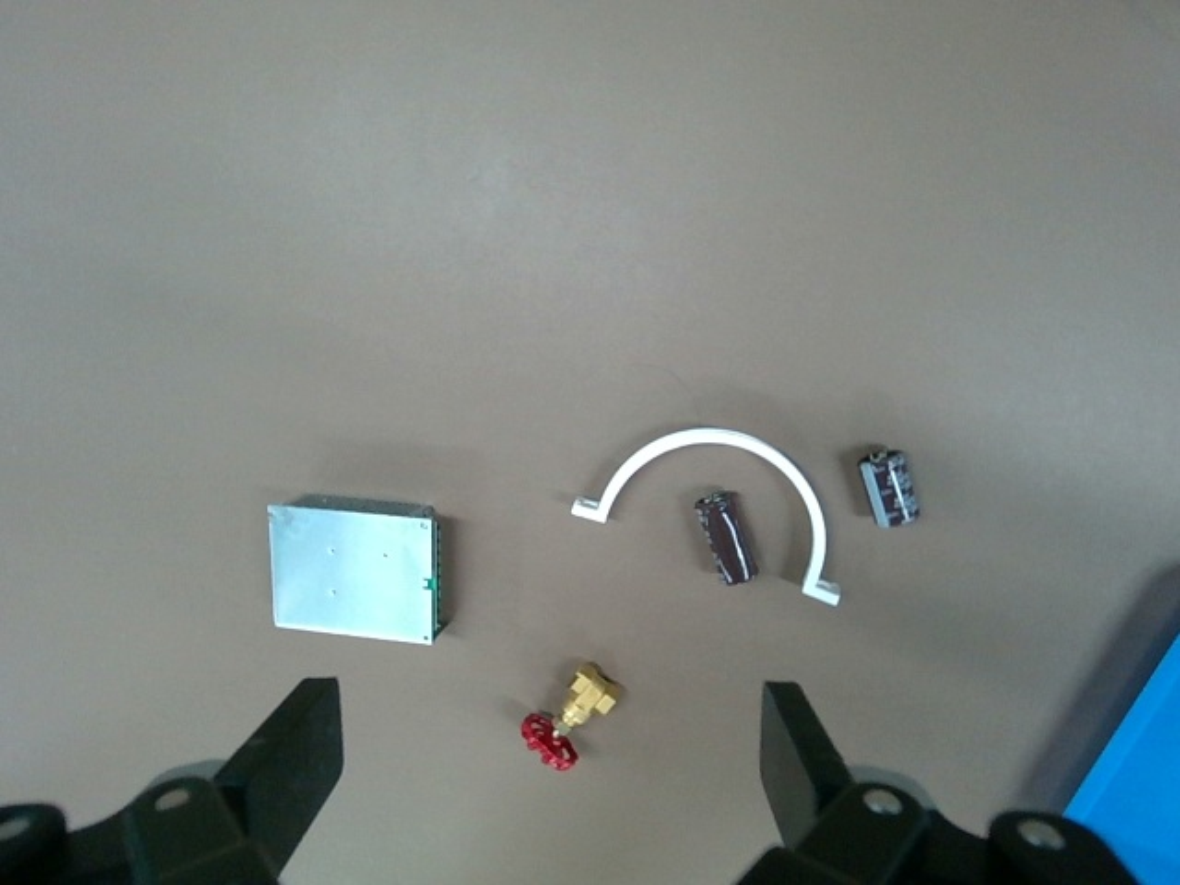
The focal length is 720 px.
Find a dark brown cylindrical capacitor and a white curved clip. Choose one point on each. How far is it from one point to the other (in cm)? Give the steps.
Dark brown cylindrical capacitor: pixel (734, 563), depth ≈ 50.2 cm
White curved clip: pixel (587, 507), depth ≈ 51.3 cm
Gap across the image ≈ 11.0 cm
Depth gap = 51.3 - 50.2 = 1.1 cm
Total distance = √(gap across the image² + depth gap²) = √(11.0² + 1.1²) = 11.1 cm
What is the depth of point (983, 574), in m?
0.505
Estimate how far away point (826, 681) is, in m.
0.536
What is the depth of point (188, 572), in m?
0.599
